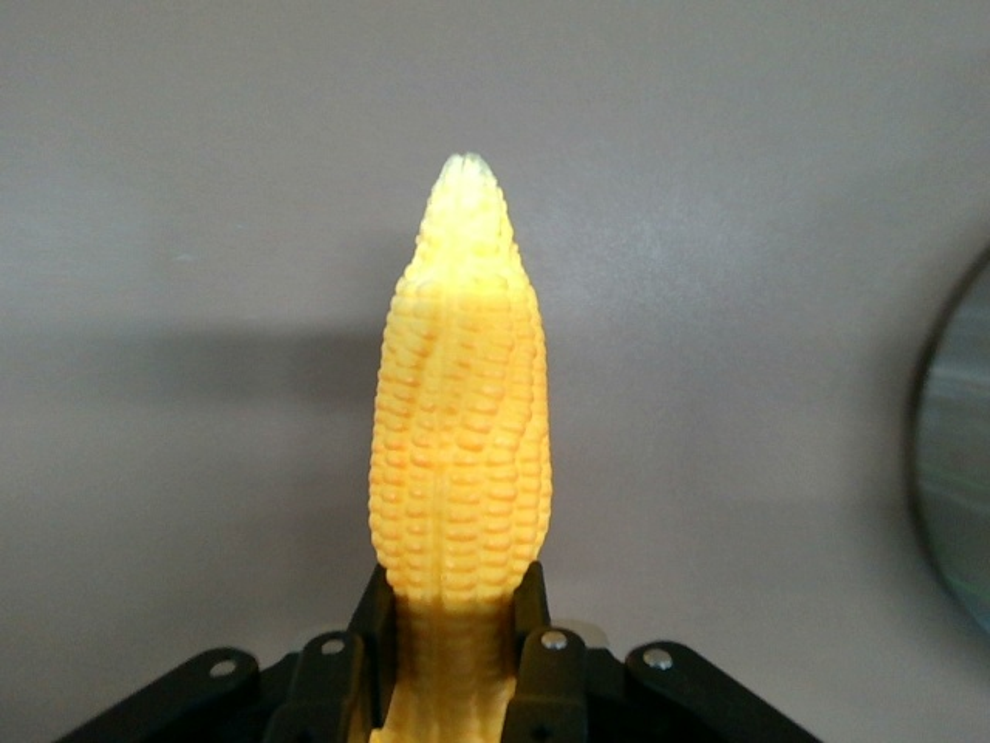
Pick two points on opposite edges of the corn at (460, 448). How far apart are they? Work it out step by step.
Physical size ~ 4.1 cm
Opposite edges: (373, 448), (548, 448)
Size in pixels = 548 - 373 = 175 px
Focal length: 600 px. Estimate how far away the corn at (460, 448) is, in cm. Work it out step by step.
Distance = focal length * physical size / size in pixels = 600 * 4.1 / 175 = 14.1 cm
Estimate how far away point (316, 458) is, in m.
0.233
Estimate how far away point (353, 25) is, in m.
0.217
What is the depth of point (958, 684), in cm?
25.5
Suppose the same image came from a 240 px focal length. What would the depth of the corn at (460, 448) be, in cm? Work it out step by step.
Distance = focal length * physical size / size in pixels = 240 * 4.1 / 175 = 5.6 cm
